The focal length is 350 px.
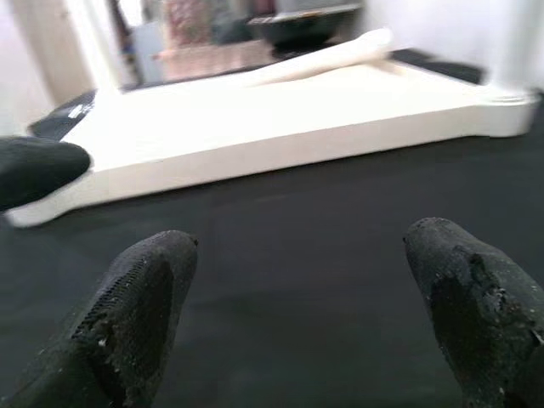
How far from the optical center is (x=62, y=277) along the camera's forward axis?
0.862 ft

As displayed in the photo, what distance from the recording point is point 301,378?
0.587ft

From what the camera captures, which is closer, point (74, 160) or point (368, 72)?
point (74, 160)

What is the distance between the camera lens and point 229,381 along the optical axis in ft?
0.60

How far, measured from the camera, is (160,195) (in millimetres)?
350

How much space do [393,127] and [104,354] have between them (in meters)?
0.37

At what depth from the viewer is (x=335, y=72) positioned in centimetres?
58.4

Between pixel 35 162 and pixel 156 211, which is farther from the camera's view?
pixel 156 211

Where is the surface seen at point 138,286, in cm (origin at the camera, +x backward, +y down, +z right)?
(-7.0, 1.8, -2.6)

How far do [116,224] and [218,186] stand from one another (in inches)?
4.01

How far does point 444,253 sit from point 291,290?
0.16 m

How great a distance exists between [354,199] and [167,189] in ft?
0.61

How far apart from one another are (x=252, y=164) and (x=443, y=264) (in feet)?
0.94

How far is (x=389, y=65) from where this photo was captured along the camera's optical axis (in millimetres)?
569

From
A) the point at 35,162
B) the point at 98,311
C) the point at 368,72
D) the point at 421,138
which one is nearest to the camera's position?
the point at 98,311

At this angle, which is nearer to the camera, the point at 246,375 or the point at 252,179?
the point at 246,375

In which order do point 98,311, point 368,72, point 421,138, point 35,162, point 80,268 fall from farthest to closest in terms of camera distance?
1. point 368,72
2. point 421,138
3. point 80,268
4. point 35,162
5. point 98,311

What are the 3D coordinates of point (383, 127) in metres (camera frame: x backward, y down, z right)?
(-0.369, -0.077, 0.122)

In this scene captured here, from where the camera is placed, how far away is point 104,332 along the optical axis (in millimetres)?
61

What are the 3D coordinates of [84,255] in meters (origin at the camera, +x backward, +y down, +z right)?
(-0.283, 0.045, -0.151)

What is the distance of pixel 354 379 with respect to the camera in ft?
0.57

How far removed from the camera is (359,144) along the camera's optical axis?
1.220 ft

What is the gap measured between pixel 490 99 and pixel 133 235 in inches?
15.29
